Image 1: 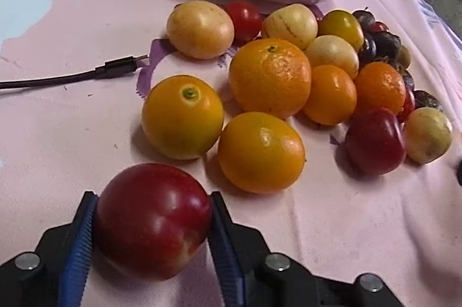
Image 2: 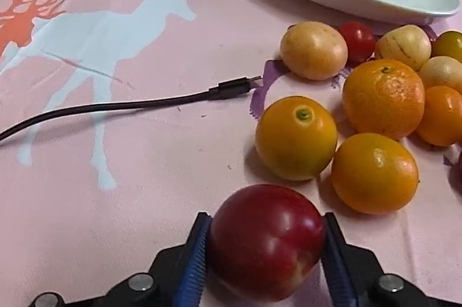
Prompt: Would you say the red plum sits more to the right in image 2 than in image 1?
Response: Yes

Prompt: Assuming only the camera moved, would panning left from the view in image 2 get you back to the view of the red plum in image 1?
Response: No

